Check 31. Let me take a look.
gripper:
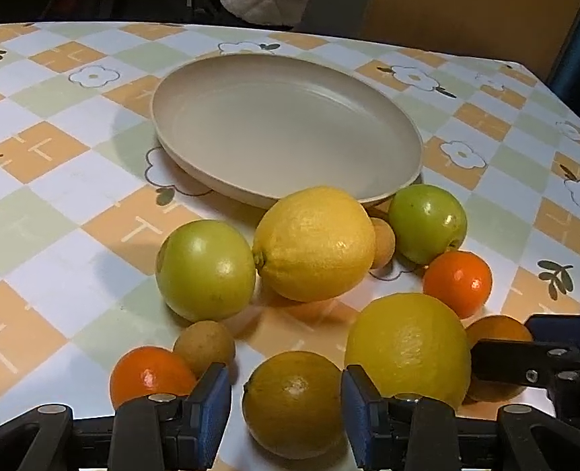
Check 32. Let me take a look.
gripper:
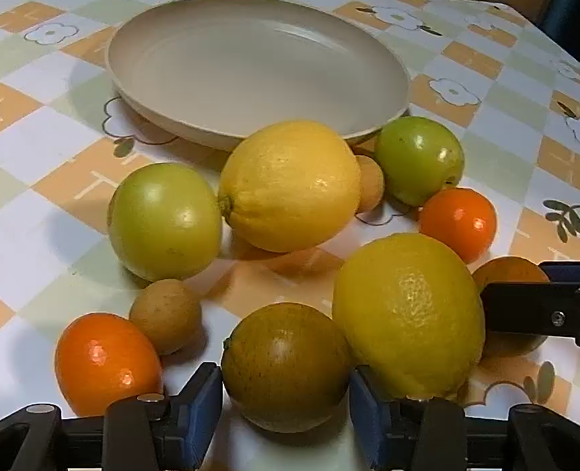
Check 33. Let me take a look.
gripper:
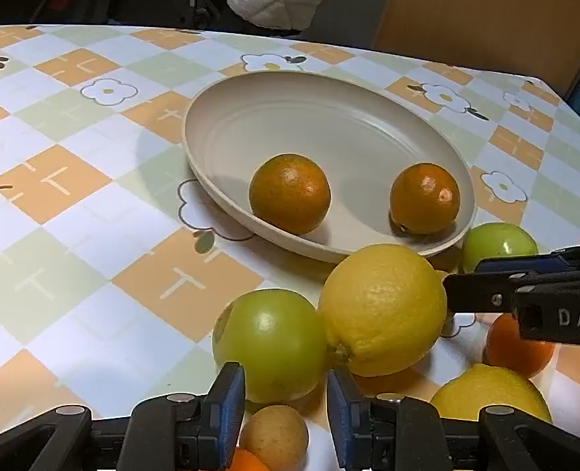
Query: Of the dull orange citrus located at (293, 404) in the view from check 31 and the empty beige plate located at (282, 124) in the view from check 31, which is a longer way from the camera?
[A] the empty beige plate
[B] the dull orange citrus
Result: [A]
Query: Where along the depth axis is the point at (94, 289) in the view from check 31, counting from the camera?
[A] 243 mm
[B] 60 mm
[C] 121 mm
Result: [A]
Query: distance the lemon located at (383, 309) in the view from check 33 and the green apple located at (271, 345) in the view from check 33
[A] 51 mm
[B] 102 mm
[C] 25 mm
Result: [A]
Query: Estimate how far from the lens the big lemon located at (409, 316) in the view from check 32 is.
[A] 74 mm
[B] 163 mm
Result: [B]
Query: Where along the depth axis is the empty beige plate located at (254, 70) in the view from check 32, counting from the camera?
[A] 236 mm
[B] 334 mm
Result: [B]
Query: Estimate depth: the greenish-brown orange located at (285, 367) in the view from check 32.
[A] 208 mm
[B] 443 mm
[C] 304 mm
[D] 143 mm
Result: [D]
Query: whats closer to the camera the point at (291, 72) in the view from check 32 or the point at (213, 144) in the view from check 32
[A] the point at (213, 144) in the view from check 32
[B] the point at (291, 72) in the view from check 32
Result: [A]
